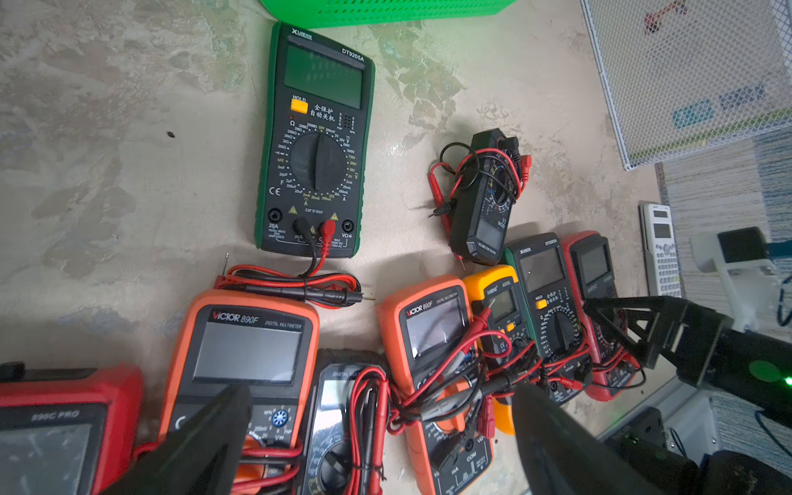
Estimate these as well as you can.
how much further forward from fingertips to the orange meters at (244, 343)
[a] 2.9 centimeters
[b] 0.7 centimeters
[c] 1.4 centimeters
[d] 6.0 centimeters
d
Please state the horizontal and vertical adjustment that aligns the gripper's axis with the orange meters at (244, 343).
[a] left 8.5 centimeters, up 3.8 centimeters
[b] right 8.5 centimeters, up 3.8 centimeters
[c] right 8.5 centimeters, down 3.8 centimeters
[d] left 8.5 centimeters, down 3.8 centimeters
d
